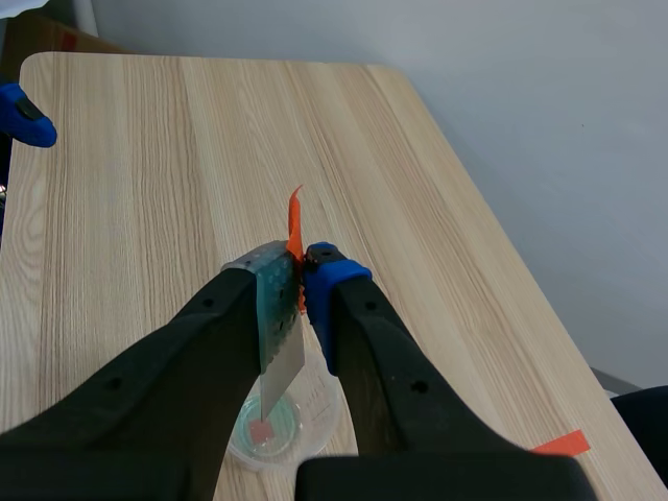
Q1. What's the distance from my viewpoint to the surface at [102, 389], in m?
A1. The depth is 0.062 m.

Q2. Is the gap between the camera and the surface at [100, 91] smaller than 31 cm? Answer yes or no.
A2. no

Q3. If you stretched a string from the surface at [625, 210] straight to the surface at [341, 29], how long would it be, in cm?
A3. 68.9 cm

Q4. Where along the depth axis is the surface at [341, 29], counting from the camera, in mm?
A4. I'd estimate 742 mm.

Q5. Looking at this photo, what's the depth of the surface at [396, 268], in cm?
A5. Estimated at 50.1 cm.

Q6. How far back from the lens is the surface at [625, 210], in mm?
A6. It's roughly 852 mm from the lens.

